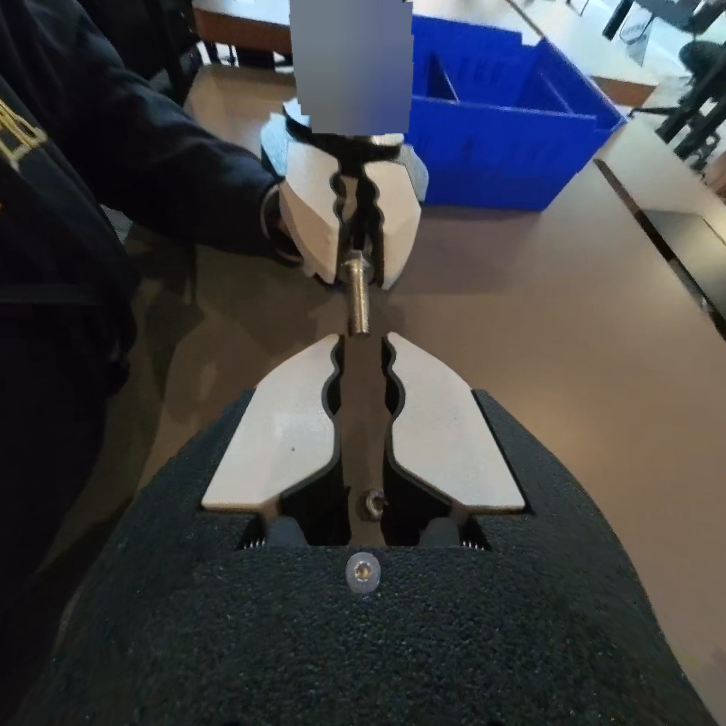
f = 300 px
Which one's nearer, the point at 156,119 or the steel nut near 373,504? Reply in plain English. Comparing the point at 156,119 and the steel nut near 373,504, the smaller distance from the camera belongs to the steel nut near 373,504.
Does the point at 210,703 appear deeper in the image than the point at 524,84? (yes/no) no
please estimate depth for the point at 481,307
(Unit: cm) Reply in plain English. The point at 481,307 has a depth from the camera of 29.0cm.
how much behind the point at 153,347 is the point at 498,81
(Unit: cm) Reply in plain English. Subtracting the depth of the point at 153,347 from that of the point at 498,81 gives 17.9cm.
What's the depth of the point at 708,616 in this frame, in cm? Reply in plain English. The z-distance from the camera to the point at 708,616 is 18.9cm.
